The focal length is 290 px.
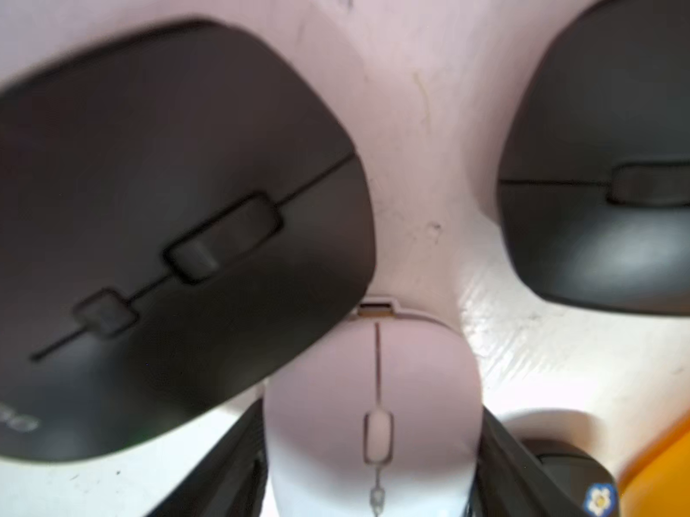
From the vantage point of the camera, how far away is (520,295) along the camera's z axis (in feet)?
0.256

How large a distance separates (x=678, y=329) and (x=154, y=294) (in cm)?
13.8

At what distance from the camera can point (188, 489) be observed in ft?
0.213

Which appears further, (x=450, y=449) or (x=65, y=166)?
(x=450, y=449)

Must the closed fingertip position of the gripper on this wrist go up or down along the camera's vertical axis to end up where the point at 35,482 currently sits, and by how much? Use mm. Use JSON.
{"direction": "down", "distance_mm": 29}

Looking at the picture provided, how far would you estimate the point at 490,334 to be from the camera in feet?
0.276

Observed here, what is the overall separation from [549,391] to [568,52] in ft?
0.318

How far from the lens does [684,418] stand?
3.98 inches

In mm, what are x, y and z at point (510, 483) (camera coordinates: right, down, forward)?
(37, 47, 63)

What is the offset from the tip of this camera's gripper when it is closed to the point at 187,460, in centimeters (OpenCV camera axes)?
(-6.4, 2.0, 1.6)

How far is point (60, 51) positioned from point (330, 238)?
0.058 meters

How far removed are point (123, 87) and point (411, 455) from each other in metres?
0.086

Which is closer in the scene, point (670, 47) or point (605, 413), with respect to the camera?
point (670, 47)

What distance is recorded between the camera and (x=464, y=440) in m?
0.072

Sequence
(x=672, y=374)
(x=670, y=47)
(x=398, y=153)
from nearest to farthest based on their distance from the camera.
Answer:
(x=670, y=47) < (x=398, y=153) < (x=672, y=374)

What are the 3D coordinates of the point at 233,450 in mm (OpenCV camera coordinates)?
(-28, 45, 76)

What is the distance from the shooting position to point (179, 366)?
0.052m

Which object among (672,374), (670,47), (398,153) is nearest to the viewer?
(670,47)

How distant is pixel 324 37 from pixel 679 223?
0.068 meters

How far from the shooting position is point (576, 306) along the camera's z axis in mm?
60

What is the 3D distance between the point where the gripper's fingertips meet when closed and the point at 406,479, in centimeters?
2.6

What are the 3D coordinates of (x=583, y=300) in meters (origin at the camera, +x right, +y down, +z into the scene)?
(0.051, 0.008, 0.058)

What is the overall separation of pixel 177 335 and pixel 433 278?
58 mm

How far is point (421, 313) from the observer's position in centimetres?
7.9

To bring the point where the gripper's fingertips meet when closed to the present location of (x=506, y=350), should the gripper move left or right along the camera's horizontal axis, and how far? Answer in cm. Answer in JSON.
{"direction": "right", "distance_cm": 4.3}

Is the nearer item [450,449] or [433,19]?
[433,19]

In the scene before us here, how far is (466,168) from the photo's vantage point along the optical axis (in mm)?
63
